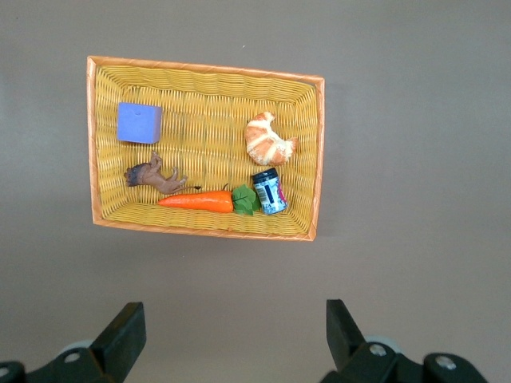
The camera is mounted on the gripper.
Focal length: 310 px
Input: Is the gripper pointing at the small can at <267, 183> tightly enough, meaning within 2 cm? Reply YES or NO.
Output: NO
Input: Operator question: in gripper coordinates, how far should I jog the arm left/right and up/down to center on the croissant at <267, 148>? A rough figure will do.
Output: 3 cm to the right and 9 cm up
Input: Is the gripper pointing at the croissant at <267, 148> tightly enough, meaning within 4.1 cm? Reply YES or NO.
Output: NO
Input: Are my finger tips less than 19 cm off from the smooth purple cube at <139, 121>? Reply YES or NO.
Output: NO
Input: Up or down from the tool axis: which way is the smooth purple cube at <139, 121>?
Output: up
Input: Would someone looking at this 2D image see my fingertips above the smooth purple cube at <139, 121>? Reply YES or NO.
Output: NO
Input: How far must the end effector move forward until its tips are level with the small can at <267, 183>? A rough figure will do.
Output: 40 cm
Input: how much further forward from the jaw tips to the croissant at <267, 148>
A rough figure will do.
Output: 39 cm
